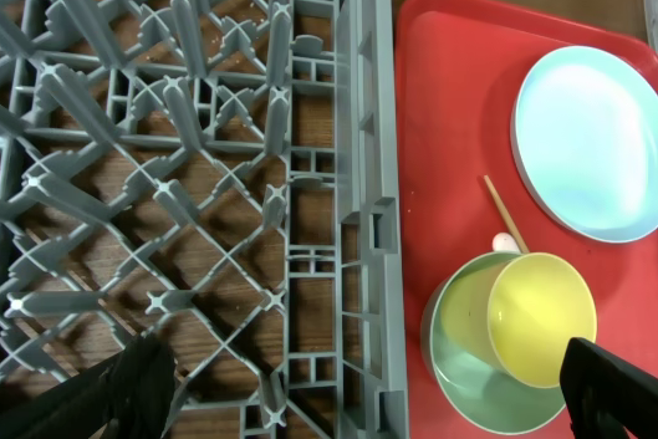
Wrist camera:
(1) how far r the fingers from the yellow cup located at (518,306)
(A) 18.2cm (B) 29.5cm
Solution: (A) 18.2cm
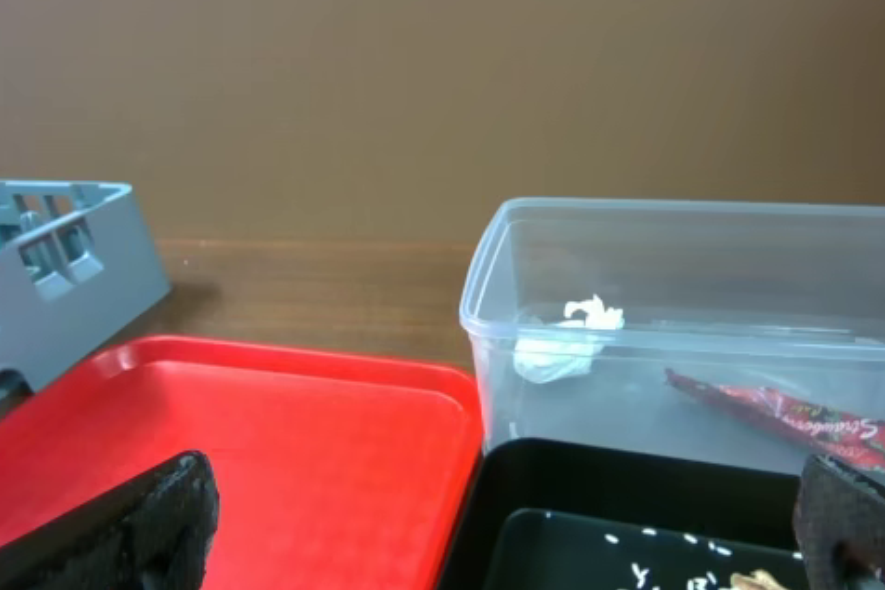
(2) how far r the fingers from the red tray located at (339,436)
(A) 19.4cm (B) 47.7cm (C) 30.4cm (D) 12.4cm
Solution: (C) 30.4cm
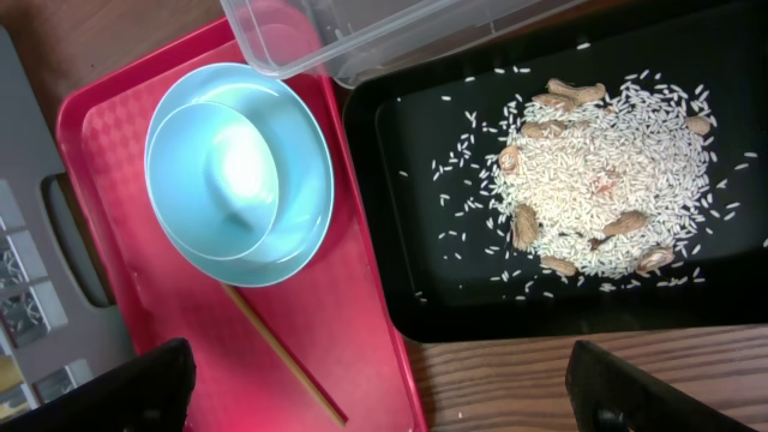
(3) how far r the fingers from the light blue bowl located at (228,84)
(A) 53.0cm (B) 15.5cm (C) 8.4cm (D) 28.7cm
Solution: (D) 28.7cm
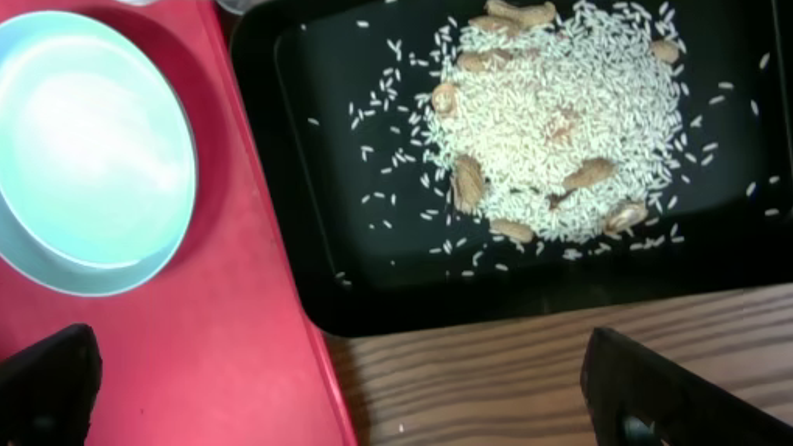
(4) how far r the fingers from the red tray located at (218,376)
(A) 45.6cm (B) 29.4cm
Solution: (B) 29.4cm
